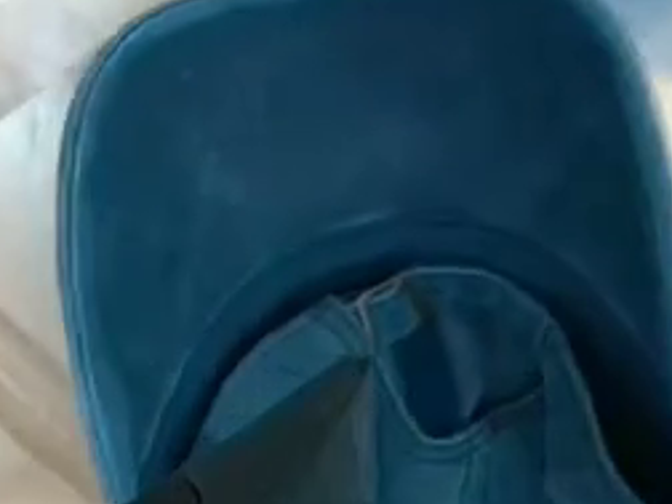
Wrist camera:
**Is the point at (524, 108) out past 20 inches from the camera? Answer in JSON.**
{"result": false}

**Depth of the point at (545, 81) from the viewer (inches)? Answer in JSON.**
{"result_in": 9.1}

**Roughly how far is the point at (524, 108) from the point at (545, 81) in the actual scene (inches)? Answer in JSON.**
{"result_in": 0.4}

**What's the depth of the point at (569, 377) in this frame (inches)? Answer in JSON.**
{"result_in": 9.5}

